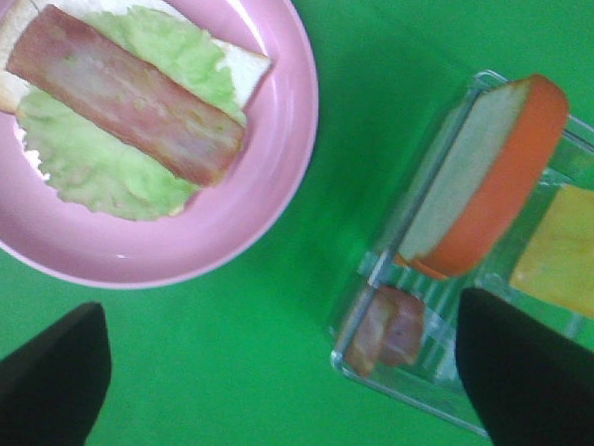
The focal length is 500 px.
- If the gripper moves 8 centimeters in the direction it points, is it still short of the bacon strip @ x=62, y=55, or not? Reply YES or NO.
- YES
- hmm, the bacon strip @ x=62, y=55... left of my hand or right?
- Left
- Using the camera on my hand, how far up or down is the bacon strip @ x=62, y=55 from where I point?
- Up 5.0 centimeters
